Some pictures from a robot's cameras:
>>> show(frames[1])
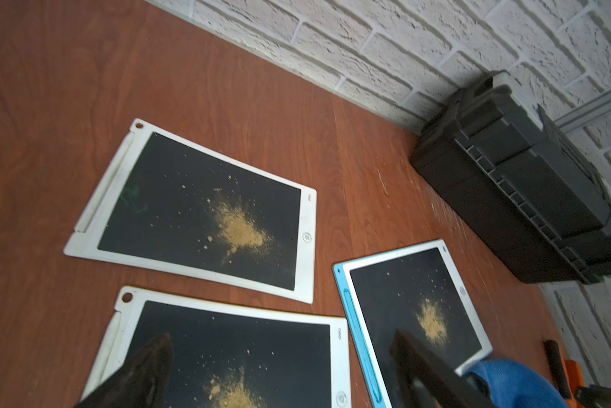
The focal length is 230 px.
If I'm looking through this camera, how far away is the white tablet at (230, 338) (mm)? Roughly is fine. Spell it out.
two hundred twenty-eight millimetres
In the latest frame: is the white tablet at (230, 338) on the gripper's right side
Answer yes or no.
no
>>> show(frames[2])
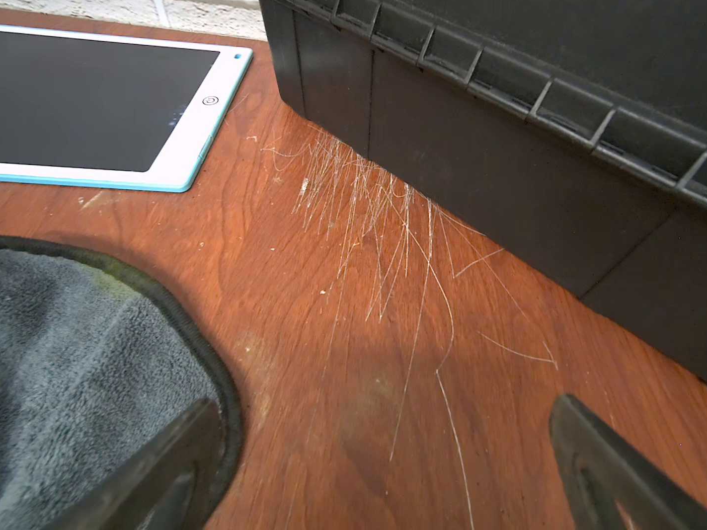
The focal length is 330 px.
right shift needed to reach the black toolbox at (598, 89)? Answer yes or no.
yes
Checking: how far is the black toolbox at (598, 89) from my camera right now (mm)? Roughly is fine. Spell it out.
one hundred twenty-seven millimetres
